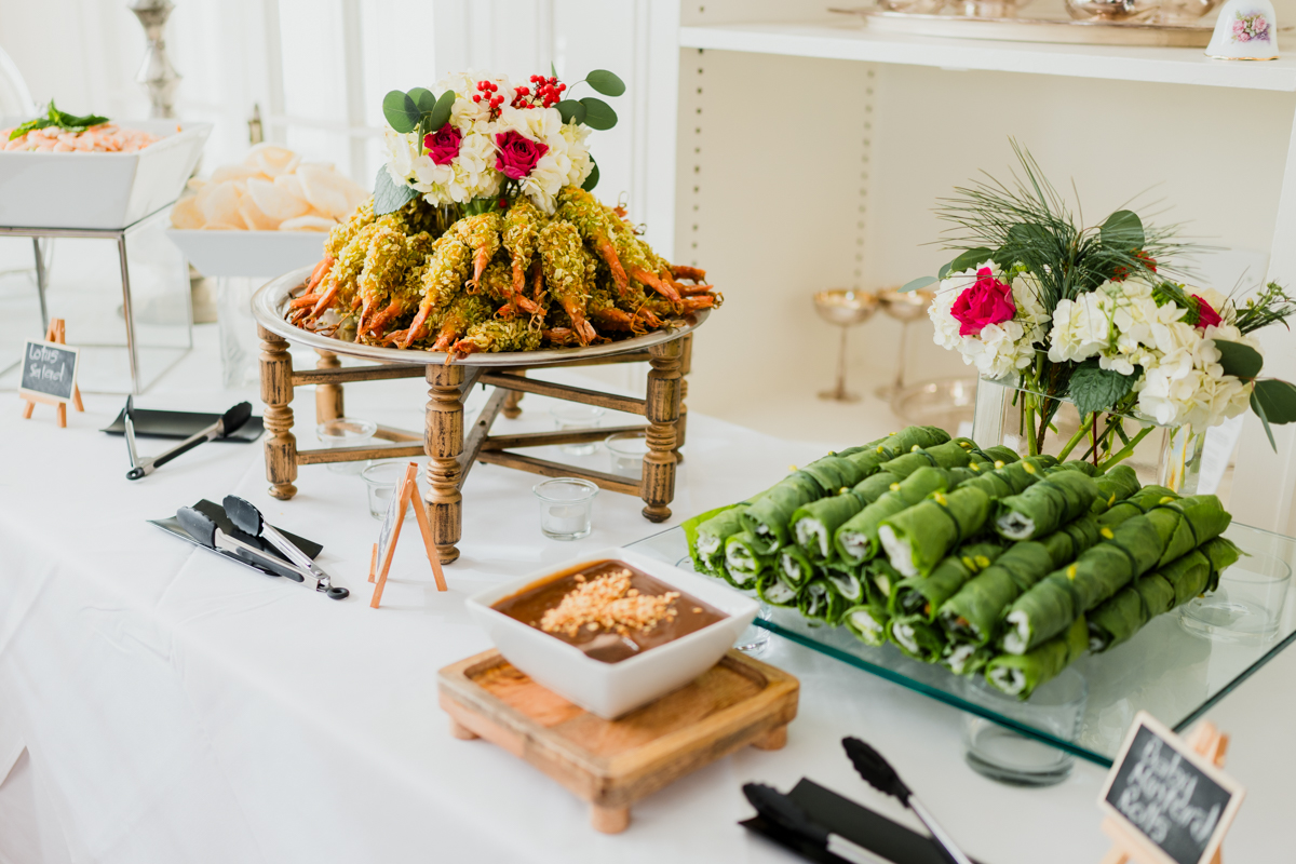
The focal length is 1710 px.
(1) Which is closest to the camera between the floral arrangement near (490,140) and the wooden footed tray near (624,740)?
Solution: The wooden footed tray, by the look of it.
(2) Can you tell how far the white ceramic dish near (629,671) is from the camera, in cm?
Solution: Depth: 118.1 cm.
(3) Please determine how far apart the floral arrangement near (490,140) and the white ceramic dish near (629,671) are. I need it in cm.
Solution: ~56.0 cm
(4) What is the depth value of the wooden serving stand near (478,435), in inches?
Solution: About 66.9 in from the camera.
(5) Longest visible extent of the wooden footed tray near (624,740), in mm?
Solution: About 238 mm, I think.
